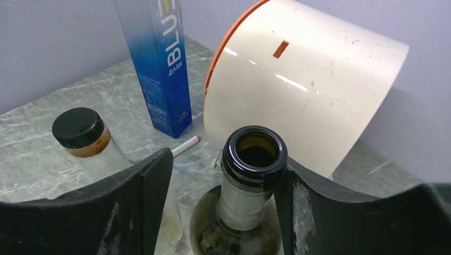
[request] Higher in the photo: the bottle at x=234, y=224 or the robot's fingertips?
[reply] In the photo, the robot's fingertips appear higher than the bottle at x=234, y=224.
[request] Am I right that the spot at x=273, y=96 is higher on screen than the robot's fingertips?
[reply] Yes.
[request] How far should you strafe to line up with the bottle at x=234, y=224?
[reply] Approximately 0.9 cm to the right.
